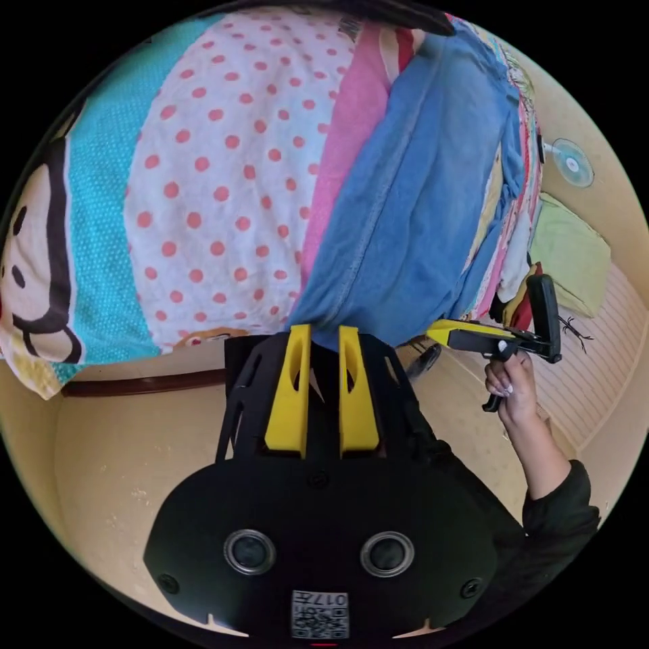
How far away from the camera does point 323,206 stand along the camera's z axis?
12.1 centimetres

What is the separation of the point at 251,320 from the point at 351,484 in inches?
5.22

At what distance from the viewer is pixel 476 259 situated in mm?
302

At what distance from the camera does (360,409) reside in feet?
0.239

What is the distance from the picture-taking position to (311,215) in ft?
0.403

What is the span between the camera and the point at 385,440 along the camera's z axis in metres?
0.062

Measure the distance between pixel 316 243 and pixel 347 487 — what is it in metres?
0.145

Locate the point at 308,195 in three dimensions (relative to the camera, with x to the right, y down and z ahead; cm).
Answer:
(-1.5, -9.4, 11.3)

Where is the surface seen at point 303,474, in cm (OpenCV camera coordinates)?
(-0.8, 4.3, 4.7)

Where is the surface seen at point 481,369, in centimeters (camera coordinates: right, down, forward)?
(153.4, 39.1, 153.0)

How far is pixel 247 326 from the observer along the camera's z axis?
0.149 meters

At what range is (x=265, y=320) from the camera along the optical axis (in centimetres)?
15.3

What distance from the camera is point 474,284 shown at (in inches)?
12.82

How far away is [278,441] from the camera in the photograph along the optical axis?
0.198 ft
